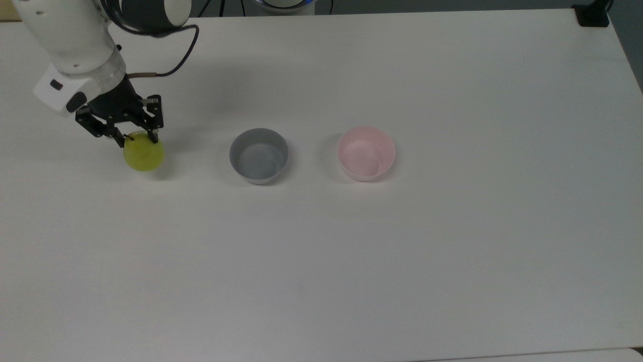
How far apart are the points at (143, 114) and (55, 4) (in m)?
0.268
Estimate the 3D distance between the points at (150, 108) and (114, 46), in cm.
13.6
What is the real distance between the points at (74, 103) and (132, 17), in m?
0.149
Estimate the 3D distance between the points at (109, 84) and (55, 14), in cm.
13.0
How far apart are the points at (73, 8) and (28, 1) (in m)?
0.045
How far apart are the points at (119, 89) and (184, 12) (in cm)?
16.6
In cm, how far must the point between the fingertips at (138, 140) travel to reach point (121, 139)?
2.8
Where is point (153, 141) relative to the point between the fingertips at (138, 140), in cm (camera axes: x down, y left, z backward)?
0.3, -3.0, 0.7
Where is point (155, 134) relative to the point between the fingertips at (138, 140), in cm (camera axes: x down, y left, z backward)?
-0.8, -3.8, 1.6
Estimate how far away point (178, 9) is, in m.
0.591
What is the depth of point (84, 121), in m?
0.743
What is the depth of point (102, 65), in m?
0.619
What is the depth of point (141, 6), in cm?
56.8
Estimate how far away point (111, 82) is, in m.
0.648
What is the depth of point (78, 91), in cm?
62.1
